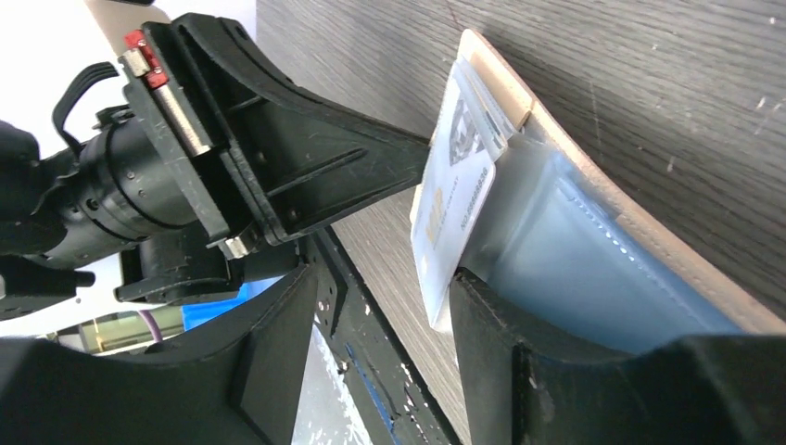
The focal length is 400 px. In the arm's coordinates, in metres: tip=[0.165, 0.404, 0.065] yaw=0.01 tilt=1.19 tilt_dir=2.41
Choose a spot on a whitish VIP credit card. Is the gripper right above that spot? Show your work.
Whitish VIP credit card: pixel (452, 218)
Spot straight below the gripper: (428, 267)
Error right in the image ≈ 0.017 m
Error up in the image ≈ 0.024 m
Image right, in the arm's axes = (cos(yaw), sin(yaw)) = (cos(0.01), sin(0.01)) = (1.000, 0.010)
Image up, in the arm's axes = (-sin(yaw), cos(yaw)) = (-0.010, 1.000)
Move = error right × image right + error up × image up = 0.017 × (1.000, 0.010) + 0.024 × (-0.010, 1.000) = (0.017, 0.024) m
Goal = tip + move = (0.165, 0.404) + (0.017, 0.024) = (0.182, 0.428) m
Length of the move = √(0.017² + 0.024²) = 0.029 m
Lined up (within 0.02 m)? 0.029 ≥ 0.02, so no
